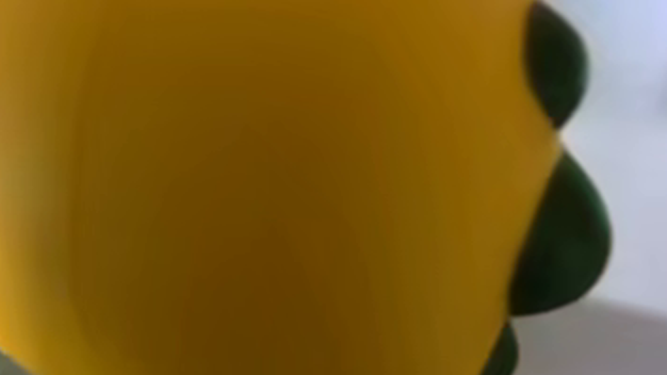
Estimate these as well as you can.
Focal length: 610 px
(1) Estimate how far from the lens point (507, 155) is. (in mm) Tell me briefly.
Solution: Point (507, 155) appears at a camera distance of 66 mm.
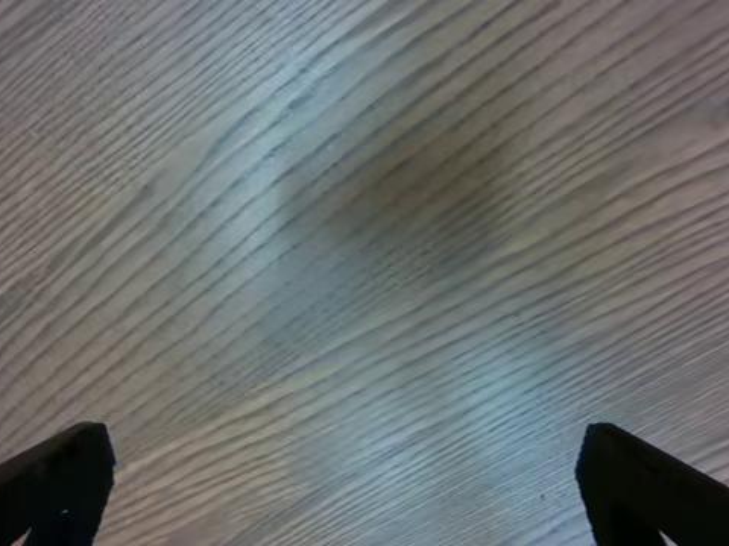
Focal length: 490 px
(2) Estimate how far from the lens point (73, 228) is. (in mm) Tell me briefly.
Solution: Point (73, 228) appears at a camera distance of 241 mm.
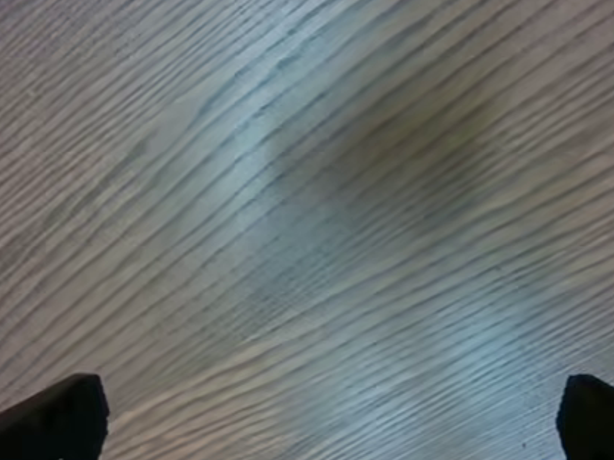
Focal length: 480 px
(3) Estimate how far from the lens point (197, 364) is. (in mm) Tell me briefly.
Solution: Point (197, 364) appears at a camera distance of 281 mm.
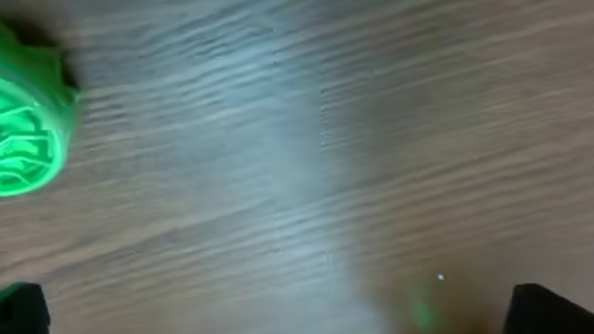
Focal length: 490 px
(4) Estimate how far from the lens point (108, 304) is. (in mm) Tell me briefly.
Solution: Point (108, 304) appears at a camera distance of 252 mm.
